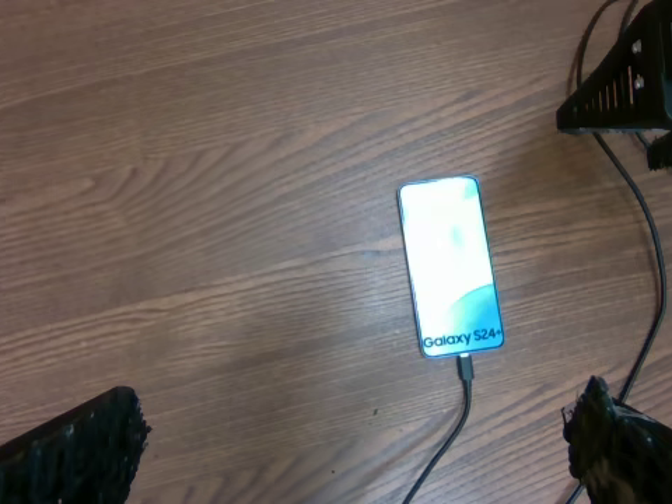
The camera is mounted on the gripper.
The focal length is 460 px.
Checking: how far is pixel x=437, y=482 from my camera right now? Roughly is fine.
roughly 0.39m
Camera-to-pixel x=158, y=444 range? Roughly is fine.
roughly 0.39m
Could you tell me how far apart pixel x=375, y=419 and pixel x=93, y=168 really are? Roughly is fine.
roughly 0.34m
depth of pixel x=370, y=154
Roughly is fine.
roughly 0.42m
